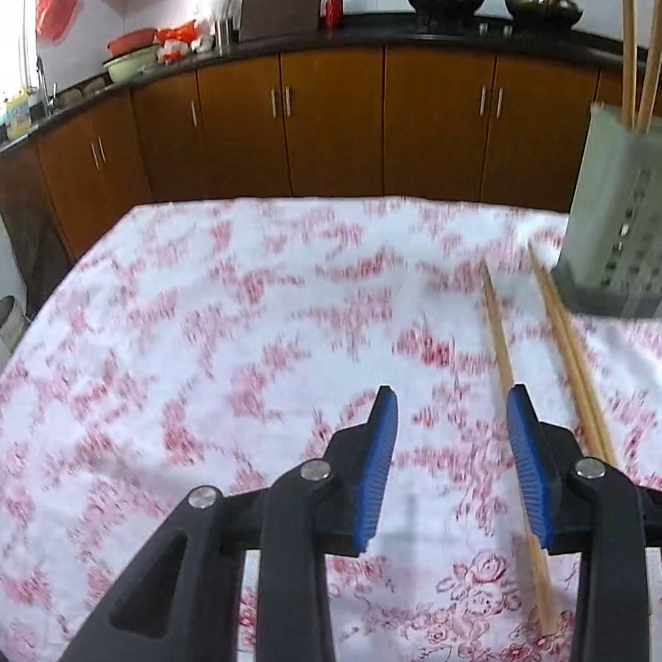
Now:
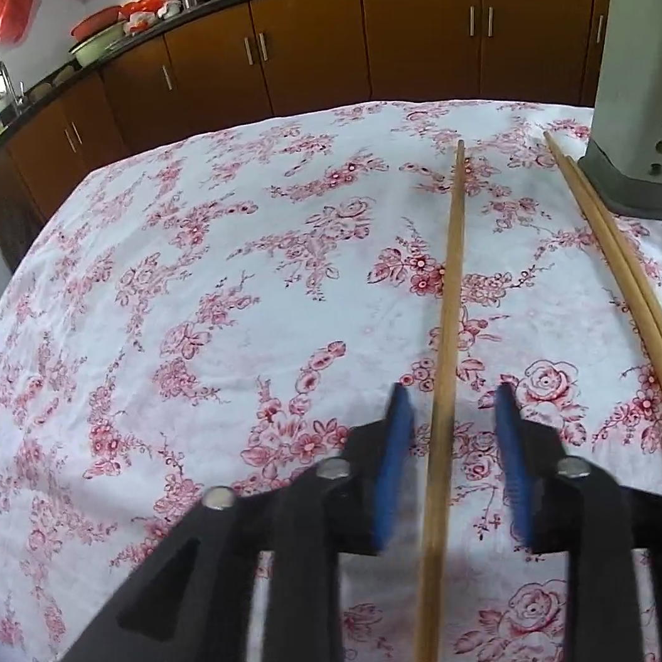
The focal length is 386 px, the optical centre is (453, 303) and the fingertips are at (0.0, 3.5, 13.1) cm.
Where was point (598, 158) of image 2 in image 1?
[565, 269]
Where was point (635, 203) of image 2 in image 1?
[589, 304]
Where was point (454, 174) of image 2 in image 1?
[457, 276]
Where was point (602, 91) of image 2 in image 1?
[574, 210]
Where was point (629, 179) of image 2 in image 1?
[585, 288]
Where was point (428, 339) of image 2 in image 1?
[431, 393]
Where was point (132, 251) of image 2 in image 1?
[194, 297]
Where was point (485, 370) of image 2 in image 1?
[467, 416]
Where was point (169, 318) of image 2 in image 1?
[237, 358]
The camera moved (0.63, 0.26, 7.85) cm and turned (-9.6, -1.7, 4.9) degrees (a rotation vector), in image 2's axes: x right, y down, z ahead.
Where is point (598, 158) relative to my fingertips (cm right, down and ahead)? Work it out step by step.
Same point in image 1: (565, 269)
Lens distortion: too large to triangulate
Depth by eye: about 20.2 cm
Right of the camera: about 8.4 cm
Down from the camera: about -8.4 cm
From the fingertips = (right, down, depth) - fingertips = (8.4, -8.4, 20.2) - (0.0, 3.5, 13.1) = (8.4, -11.9, 7.1) cm
Between the fingers? no
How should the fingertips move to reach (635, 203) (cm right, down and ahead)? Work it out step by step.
Same point in image 1: (589, 304)
Lens distortion: too large to triangulate
Depth by eye: about 19.4 cm
Right of the camera: about 10.2 cm
Down from the camera: about -5.6 cm
From the fingertips = (right, down, depth) - fingertips = (10.2, -5.6, 19.4) - (0.0, 3.5, 13.1) = (10.2, -9.1, 6.3) cm
Between the fingers? no
